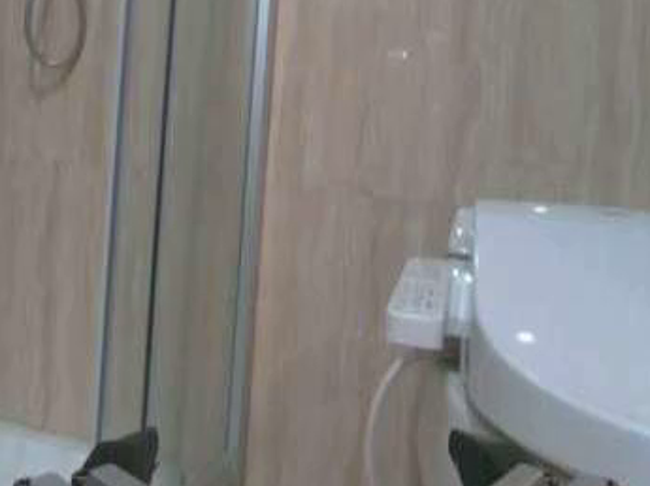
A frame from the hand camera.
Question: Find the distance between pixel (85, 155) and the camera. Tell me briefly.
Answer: Relative to the camera, pixel (85, 155) sits at a depth of 117.2 centimeters.

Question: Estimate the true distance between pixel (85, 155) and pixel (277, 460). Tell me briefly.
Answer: The vector from pixel (85, 155) to pixel (277, 460) has a length of 57.6 centimeters.

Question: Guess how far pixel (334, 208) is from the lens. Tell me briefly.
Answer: The camera sees pixel (334, 208) at a depth of 109.2 centimeters.

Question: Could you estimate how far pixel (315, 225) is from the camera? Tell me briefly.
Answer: Looking through the camera, pixel (315, 225) is about 109.8 centimeters away.

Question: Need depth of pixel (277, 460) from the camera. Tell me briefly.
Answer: The distance from the camera to pixel (277, 460) is 110.0 centimeters.

